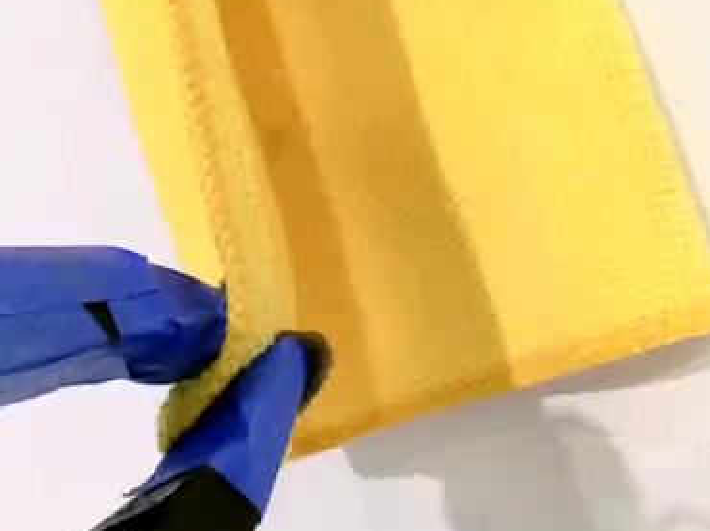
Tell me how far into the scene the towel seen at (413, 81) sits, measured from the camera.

18.7 cm

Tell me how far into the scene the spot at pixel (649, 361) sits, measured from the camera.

17.0 cm

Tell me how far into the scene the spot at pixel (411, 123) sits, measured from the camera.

18.7 cm

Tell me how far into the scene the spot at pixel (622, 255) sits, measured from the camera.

16.8 cm

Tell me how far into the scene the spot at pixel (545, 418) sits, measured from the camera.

18.1 cm

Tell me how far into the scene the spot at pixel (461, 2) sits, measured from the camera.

18.2 cm

